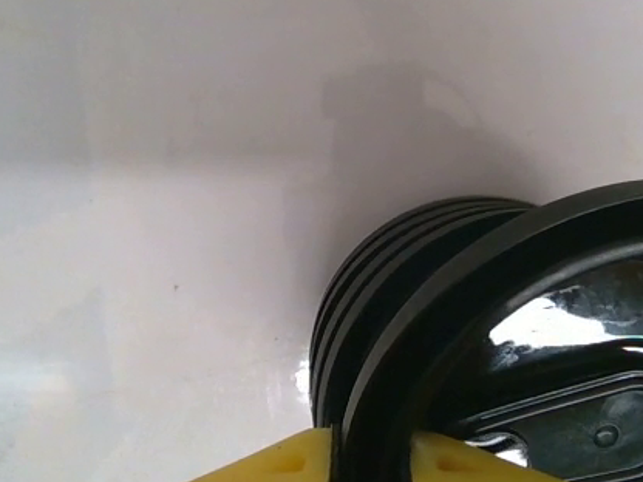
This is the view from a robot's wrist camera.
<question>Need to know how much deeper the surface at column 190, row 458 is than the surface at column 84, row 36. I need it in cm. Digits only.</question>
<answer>3</answer>
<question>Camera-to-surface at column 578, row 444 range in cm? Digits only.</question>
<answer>10</answer>
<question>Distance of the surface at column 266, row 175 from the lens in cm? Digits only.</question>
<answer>18</answer>
